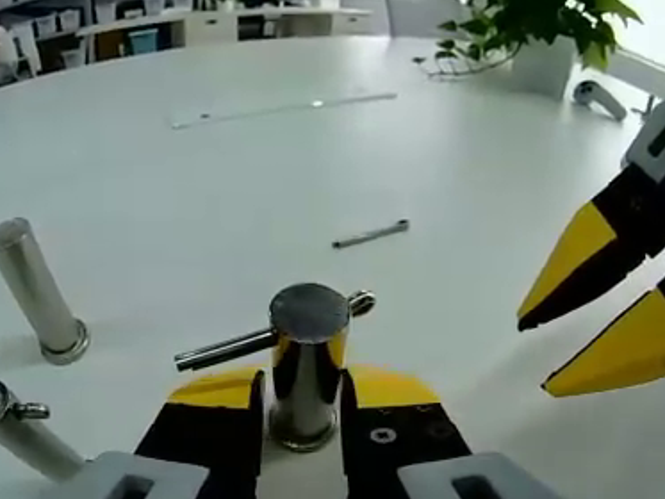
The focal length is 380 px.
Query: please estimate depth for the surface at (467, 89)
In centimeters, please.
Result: 55 cm.
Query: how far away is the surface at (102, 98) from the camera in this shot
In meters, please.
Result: Roughly 0.44 m.
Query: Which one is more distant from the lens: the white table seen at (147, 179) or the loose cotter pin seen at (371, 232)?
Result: The white table is further away.
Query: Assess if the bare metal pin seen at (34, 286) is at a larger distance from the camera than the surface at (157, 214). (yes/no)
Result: No.
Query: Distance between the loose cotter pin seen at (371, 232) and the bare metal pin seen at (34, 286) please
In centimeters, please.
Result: 18 cm
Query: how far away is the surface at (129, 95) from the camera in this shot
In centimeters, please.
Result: The surface at (129, 95) sits about 45 cm away.
